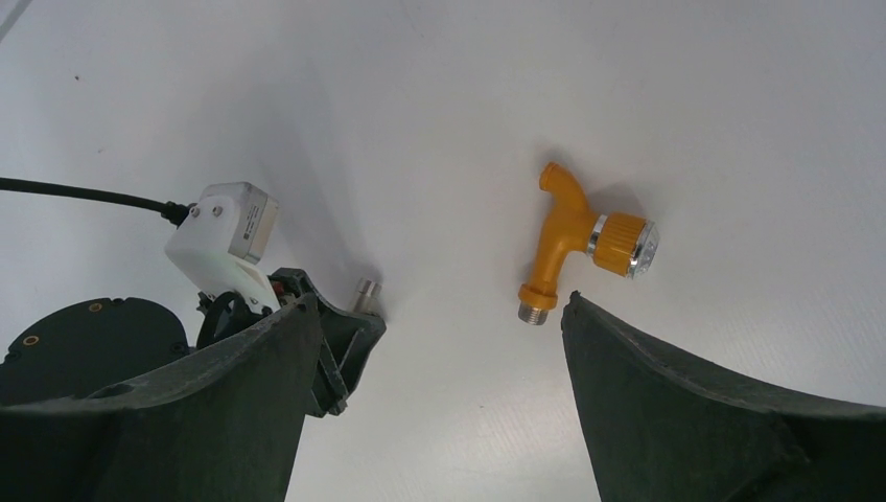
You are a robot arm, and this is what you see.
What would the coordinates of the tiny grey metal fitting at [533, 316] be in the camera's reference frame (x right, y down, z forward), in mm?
(60, 45, 311)
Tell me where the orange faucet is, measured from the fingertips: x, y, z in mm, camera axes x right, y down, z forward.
(105, -25, 123)
